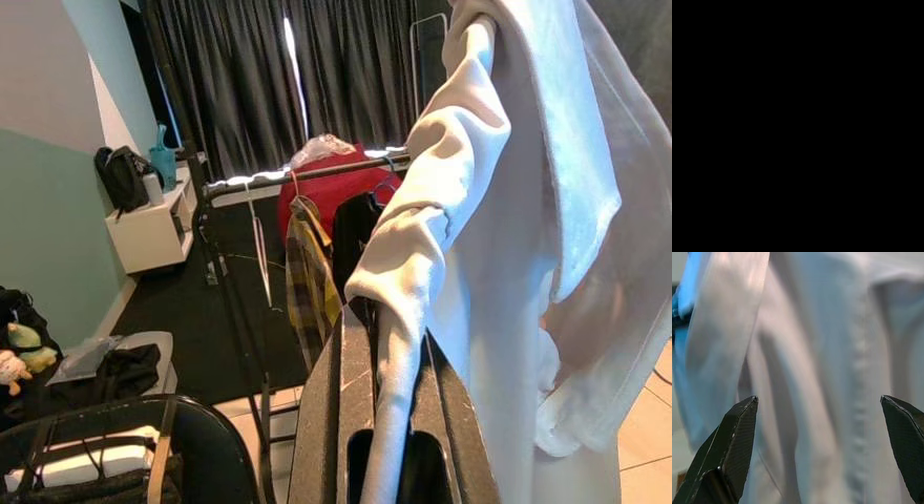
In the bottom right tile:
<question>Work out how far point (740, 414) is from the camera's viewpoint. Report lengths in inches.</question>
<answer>Point (740, 414) lies at roughly 3.5 in from the camera.</answer>
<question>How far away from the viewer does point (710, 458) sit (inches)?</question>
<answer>Point (710, 458) sits 2.8 in from the camera.</answer>
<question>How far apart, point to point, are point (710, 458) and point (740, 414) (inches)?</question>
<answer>The 3D distance between point (710, 458) and point (740, 414) comes to 0.8 in.</answer>
